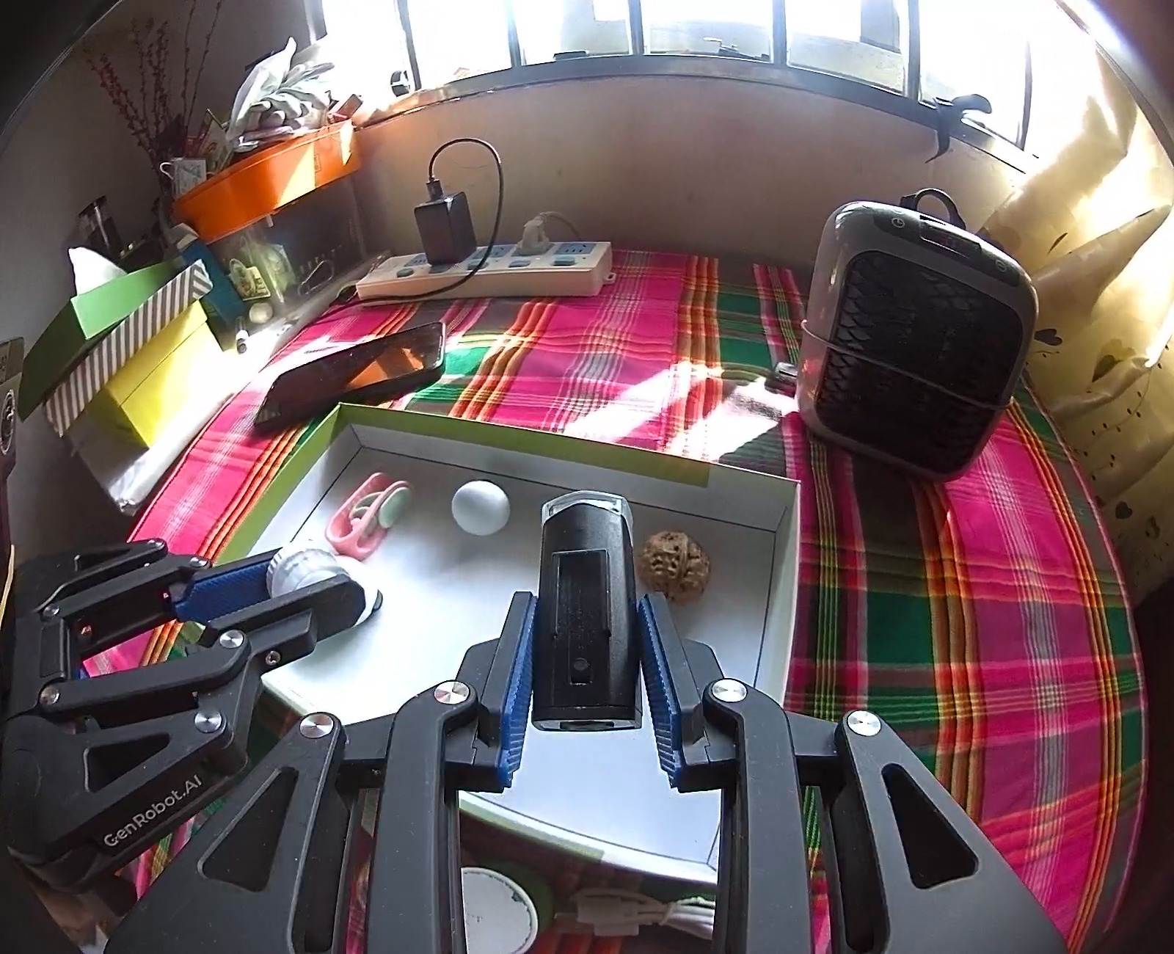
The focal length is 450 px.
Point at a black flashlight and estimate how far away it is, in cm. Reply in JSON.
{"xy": [584, 609], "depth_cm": 10.8}
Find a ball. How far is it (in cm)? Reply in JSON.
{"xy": [480, 505], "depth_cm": 18.9}
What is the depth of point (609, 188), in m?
0.407
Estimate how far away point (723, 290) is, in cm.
35.3
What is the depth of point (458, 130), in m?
0.390
